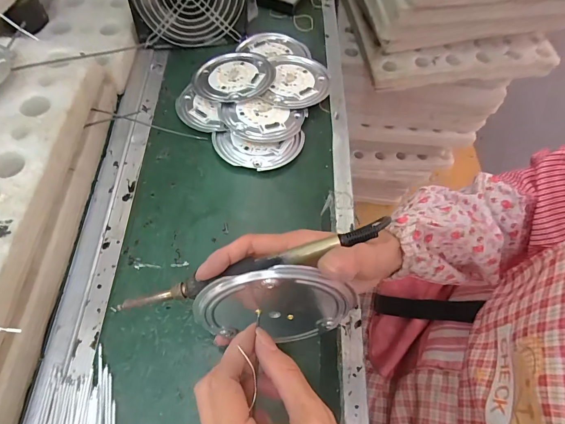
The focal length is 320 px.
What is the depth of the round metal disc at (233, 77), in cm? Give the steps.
Opposite edges: (191, 83), (275, 72)
Actual size ~ 10.9 cm
Size in the image = sqrt((275 - 191)**2 + (83 - 72)**2) = 85 px
Distance = focal length * actual size / size in the image = 320 * 10.9 / 85 = 41.0 cm
